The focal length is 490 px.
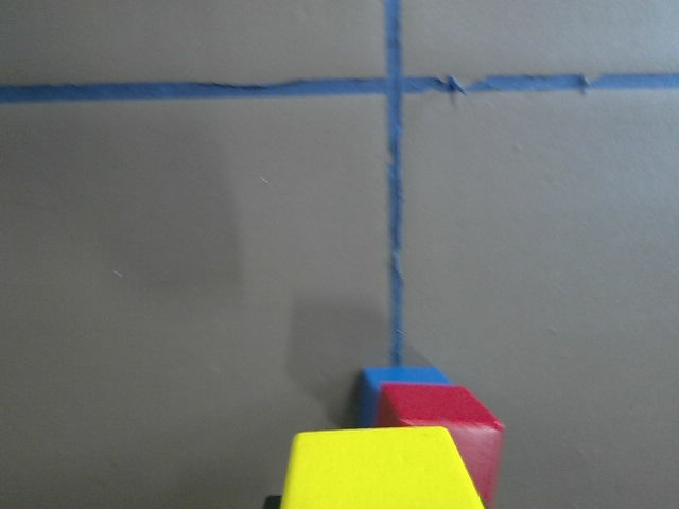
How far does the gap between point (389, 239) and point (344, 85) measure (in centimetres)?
9.7

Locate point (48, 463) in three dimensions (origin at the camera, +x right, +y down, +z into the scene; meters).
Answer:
(-0.177, 0.125, 0.297)

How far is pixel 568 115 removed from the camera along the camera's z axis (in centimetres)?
31.7

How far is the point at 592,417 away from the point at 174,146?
1.077 ft

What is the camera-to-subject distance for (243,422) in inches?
12.23

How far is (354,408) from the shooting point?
12.58 inches

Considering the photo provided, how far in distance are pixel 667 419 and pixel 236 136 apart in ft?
1.17

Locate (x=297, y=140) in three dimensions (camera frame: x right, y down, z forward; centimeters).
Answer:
(-2.5, -7.0, 29.6)

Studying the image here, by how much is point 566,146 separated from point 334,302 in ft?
0.59

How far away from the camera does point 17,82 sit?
273 mm

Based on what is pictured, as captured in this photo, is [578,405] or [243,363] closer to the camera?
[243,363]

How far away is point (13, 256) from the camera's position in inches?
11.10

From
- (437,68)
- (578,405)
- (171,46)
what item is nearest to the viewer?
(171,46)

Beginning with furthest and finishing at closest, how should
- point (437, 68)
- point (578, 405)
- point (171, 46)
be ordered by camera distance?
point (578, 405)
point (437, 68)
point (171, 46)

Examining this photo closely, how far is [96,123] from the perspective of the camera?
11.04 inches

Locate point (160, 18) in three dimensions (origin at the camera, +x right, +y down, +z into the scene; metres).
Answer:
(-0.102, -0.135, 0.279)

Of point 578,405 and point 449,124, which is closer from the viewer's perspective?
point 449,124

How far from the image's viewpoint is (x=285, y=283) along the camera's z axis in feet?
1.00

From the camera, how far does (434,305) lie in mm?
319

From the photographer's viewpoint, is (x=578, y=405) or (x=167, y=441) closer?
(x=167, y=441)

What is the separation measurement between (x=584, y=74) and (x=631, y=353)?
19.2cm

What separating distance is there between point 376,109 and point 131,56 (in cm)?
14.4

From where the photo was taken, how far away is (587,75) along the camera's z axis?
0.32 meters
